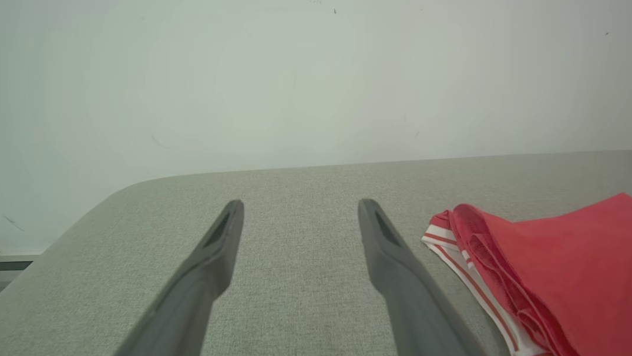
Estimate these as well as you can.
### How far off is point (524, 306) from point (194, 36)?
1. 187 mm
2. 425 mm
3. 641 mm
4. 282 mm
3

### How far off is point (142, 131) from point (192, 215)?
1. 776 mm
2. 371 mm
2

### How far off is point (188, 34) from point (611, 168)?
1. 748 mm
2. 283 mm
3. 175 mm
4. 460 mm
1

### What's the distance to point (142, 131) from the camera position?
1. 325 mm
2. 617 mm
2

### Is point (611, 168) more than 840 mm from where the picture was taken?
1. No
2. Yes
1

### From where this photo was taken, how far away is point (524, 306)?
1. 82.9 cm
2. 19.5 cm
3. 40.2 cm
2

